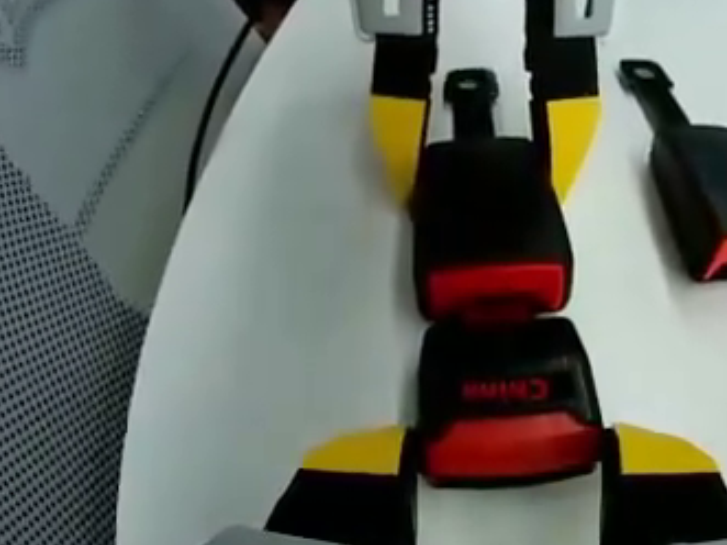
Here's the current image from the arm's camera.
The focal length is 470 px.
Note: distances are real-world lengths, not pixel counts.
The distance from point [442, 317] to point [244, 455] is 3.2 inches.
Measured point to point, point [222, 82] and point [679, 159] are 10.8 inches apart.
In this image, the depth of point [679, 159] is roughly 5.7 inches.
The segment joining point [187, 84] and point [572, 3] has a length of 9.2 inches.
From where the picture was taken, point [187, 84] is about 10.6 inches away.
